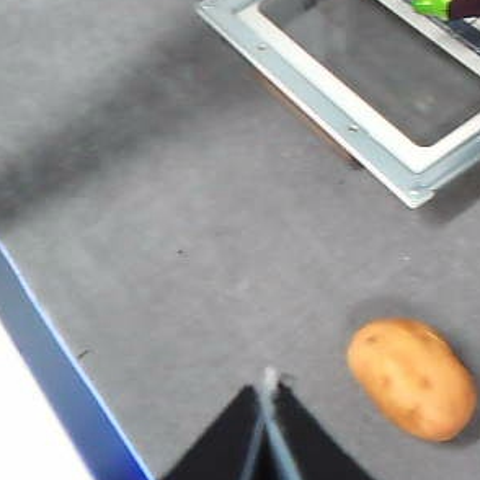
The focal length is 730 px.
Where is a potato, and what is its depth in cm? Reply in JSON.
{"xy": [408, 369], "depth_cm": 46.6}
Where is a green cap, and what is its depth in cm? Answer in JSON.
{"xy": [435, 2], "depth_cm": 56.2}
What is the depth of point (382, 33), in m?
0.685
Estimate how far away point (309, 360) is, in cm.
53.2
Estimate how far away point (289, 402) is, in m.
0.121
